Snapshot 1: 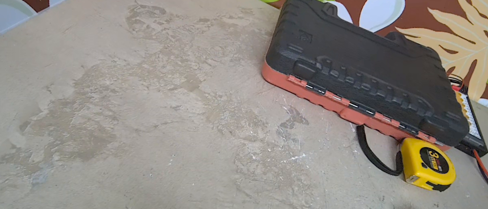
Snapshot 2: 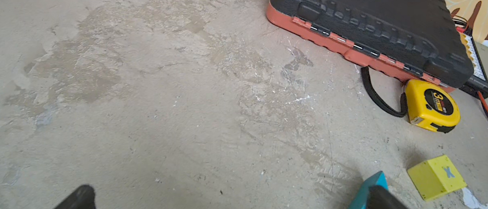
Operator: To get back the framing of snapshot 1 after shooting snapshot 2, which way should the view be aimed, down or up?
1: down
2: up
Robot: 2
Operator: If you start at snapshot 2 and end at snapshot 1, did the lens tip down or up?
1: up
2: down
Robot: 1
